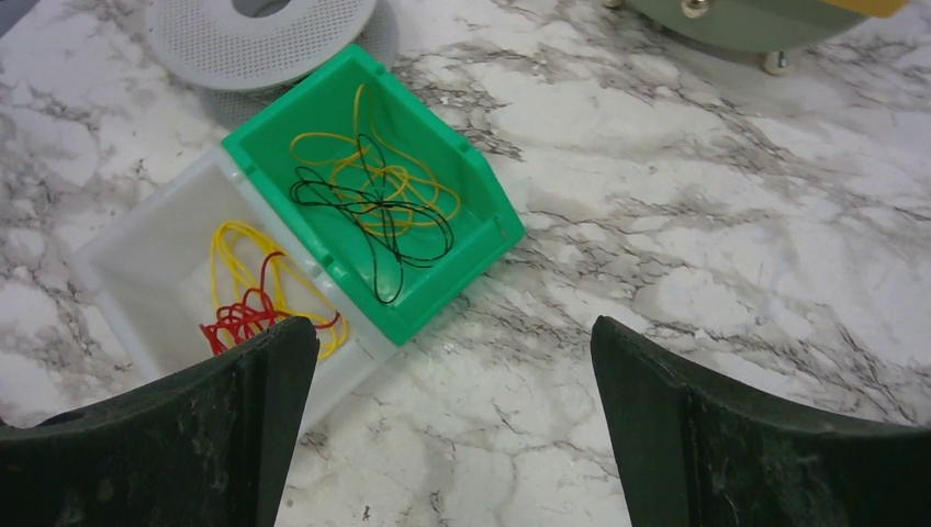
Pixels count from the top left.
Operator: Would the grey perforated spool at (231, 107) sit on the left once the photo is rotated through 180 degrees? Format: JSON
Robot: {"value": "no"}
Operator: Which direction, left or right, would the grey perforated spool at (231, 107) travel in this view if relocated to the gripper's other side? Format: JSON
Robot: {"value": "right"}
